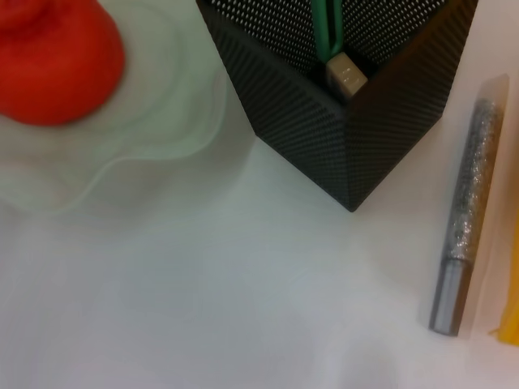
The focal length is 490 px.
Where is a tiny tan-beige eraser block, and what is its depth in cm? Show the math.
Pixel: (348, 74)
Endpoints: (332, 86), (354, 64)
Size in the image = √((354 − 332)² + (86 − 64)²) = 31 px
Actual size ≈ 1.5 cm
Distance from the camera = focal length × actual size / size in the image = 490 × 1.5 / 31 = 23.7 cm
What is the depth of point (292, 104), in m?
0.182
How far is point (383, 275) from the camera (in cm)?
23.5
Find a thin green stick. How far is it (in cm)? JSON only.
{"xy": [324, 25], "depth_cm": 22.9}
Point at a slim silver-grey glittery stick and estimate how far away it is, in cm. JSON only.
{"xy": [467, 236], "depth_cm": 22.8}
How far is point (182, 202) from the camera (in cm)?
26.8
